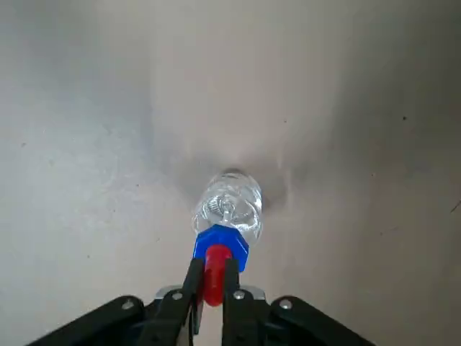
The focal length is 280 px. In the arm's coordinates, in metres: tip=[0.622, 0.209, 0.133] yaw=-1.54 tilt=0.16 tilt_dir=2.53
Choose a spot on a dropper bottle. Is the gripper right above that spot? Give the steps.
Dropper bottle: pixel (227, 210)
Spot straight below the gripper: (216, 272)
Error right in the picture ≈ -0.001 m
Error up in the picture ≈ 0.013 m
Picture right, in the arm's axes = (cos(yaw), sin(yaw)) = (cos(-1.54), sin(-1.54)) = (0.031, -1.000)
Picture up, in the arm's axes = (-sin(yaw), cos(yaw)) = (1.000, 0.031)
Move = error right × picture right + error up × picture up = -0.001 × (0.031, -1.000) + 0.013 × (1.000, 0.031) = (0.013, 0.001) m
Goal = tip + move = (0.622, 0.209) + (0.013, 0.001) = (0.635, 0.210) m
Length of the move = √(0.013² + 0.001²) = 0.013 m
Lined up (within 0.02 m)? 0.013 < 0.02, so yes
